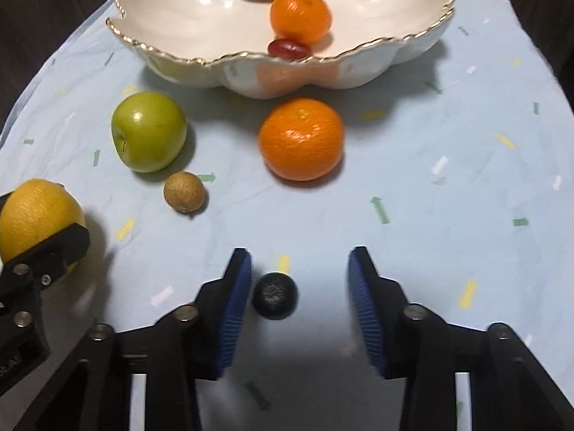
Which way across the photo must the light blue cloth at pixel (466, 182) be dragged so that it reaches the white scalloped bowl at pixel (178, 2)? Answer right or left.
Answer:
Left.
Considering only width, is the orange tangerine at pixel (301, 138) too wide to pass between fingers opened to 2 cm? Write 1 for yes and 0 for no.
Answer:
1
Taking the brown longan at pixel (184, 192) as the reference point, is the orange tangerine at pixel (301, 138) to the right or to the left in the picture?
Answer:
Right.
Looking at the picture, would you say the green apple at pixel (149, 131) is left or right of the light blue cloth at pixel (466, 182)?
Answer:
Left.
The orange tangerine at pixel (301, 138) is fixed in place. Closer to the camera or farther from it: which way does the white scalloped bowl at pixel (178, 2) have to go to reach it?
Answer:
Closer.
